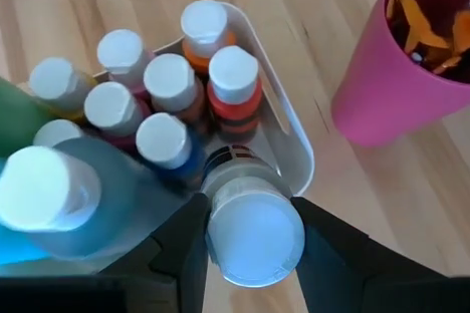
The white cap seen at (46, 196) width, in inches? 1.2
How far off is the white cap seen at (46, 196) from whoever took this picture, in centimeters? 10.1
